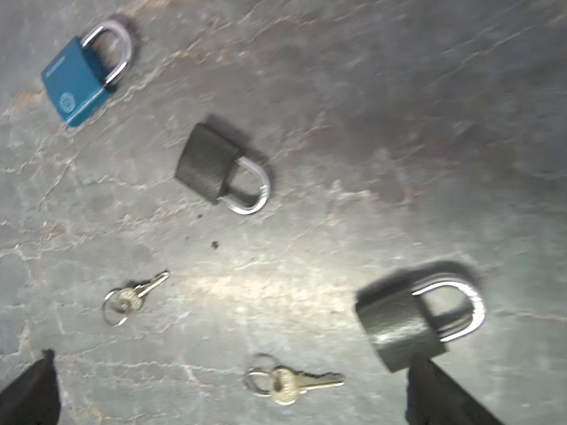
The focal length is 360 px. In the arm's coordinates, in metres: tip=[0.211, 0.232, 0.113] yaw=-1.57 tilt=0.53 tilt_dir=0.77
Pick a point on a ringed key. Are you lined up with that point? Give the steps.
Ringed key: at (128, 298)
Spot straight below the gripper: (302, 254)
Gap right in the picture ≈ -0.107 m
Gap up in the picture ≈ -0.038 m
Picture right, in the arm's axes = (cos(yaw), sin(yaw)) = (cos(-1.57), sin(-1.57)) = (0.001, -1.000)
Picture up, in the arm's axes = (-sin(yaw), cos(yaw)) = (1.000, 0.001)
Move = gap right * picture right + gap up * picture up = -0.107 * (0.001, -1.000) + (-0.038) * (1.000, 0.001) = (-0.038, 0.107) m
Goal = tip + move = (0.211, 0.232) + (-0.038, 0.107) = (0.173, 0.339) m
Distance to move = sqrt((-0.038)^2 + 0.107^2) = 0.114 m
Lined up (within 0.02 m)? 0.114 >= 0.02, so no
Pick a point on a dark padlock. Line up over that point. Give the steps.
Dark padlock: at (218, 169)
Spot straight below the gripper: (302, 254)
Gap right in the picture ≈ -0.041 m
Gap up in the picture ≈ 0.041 m
Picture right, in the arm's axes = (cos(yaw), sin(yaw)) = (cos(-1.57), sin(-1.57)) = (0.001, -1.000)
Picture up, in the arm's axes = (-sin(yaw), cos(yaw)) = (1.000, 0.001)
Move = gap right * picture right + gap up * picture up = -0.041 * (0.001, -1.000) + 0.041 * (1.000, 0.001) = (0.041, 0.041) m
Goal = tip + move = (0.211, 0.232) + (0.041, 0.041) = (0.252, 0.273) m
Distance to move = sqrt(0.041^2 + 0.041^2) = 0.058 m
Lined up before the move (within 0.02 m)? 0.058 >= 0.02, so no
